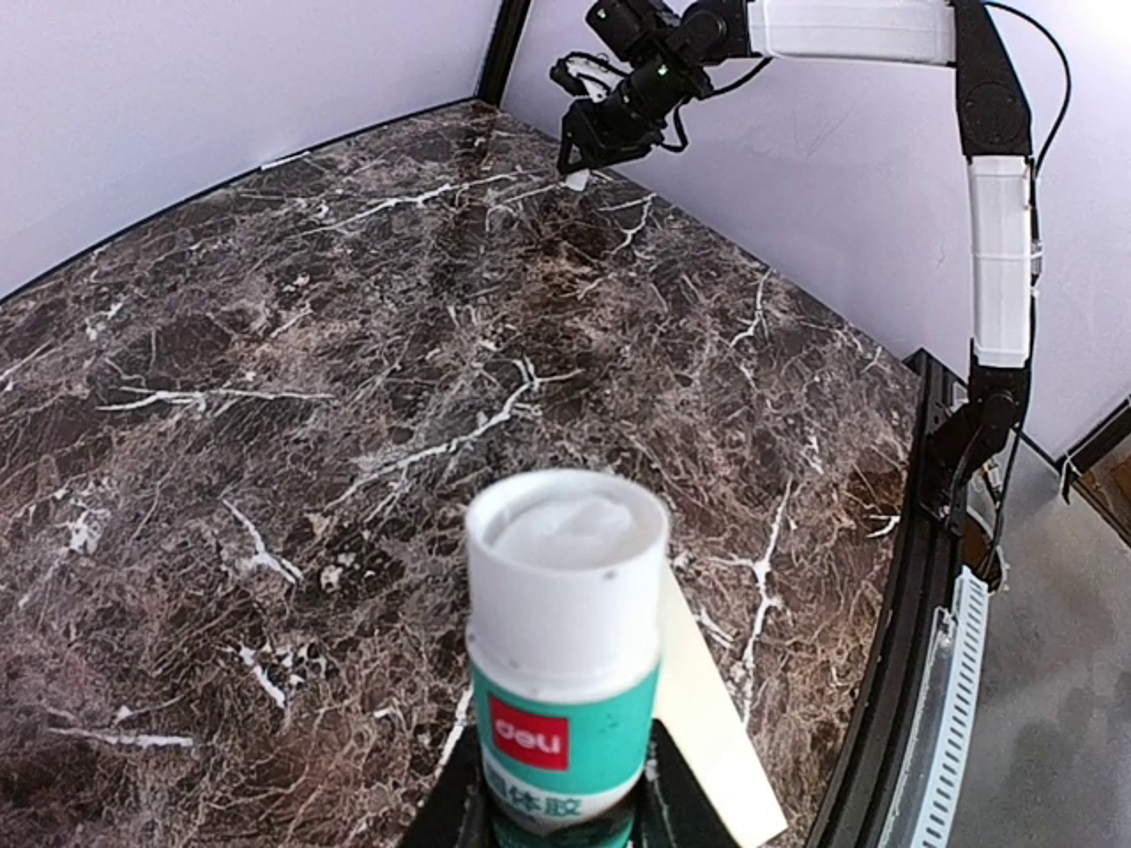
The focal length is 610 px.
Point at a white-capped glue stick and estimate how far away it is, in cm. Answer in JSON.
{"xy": [568, 546], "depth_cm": 6.1}
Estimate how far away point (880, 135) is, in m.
0.59
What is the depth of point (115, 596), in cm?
26.9
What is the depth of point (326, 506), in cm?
34.7
